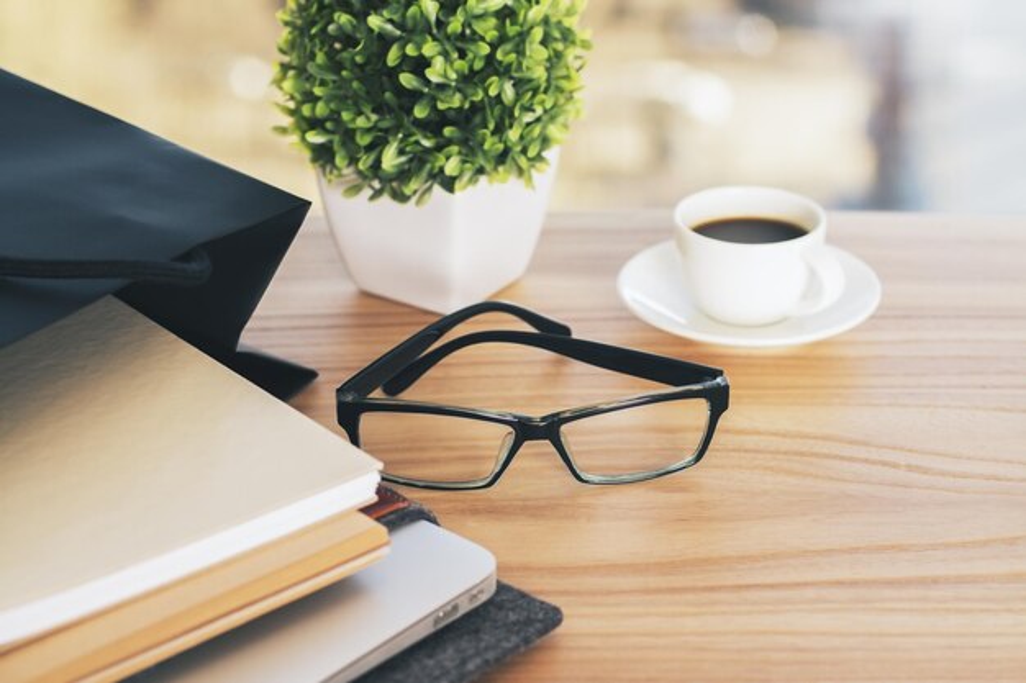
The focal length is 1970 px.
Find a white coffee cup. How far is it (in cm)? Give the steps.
Pixel: (761, 262)
Opposite edges: (676, 228), (843, 290)
Span in pixels = sqrt((843 - 676)**2 + (290 - 228)**2) = 178 px
Real span ~ 7.3 cm
Depth = focal length * real span / span in pixels = 1970 * 7.3 / 178 = 80.8 cm
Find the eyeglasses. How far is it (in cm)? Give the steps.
Pixel: (503, 433)
Opposite edges: (340, 410), (720, 413)
Span in pixels = sqrt((720 - 340)**2 + (413 - 410)**2) = 380 px
Real span ~ 14.3 cm
Depth = focal length * real span / span in pixels = 1970 * 14.3 / 380 = 74.1 cm
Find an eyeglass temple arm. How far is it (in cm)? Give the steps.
Pixel: (566, 349)
Opposite edges: (385, 382), (720, 372)
Span in pixels = sqrt((720 - 385)**2 + (382 - 372)**2) = 335 px
Real span ~ 13.1 cm
Depth = focal length * real span / span in pixels = 1970 * 13.1 / 335 = 77.0 cm
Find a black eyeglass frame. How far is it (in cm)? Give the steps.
Pixel: (526, 426)
Opposite edges: (340, 387), (726, 397)
Span in pixels = sqrt((726 - 340)**2 + (397 - 387)**2) = 386 px
Real span ~ 14.9 cm
Depth = focal length * real span / span in pixels = 1970 * 14.9 / 386 = 76.0 cm
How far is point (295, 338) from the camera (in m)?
0.822
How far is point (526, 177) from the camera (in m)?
0.811
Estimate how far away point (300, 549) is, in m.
0.603
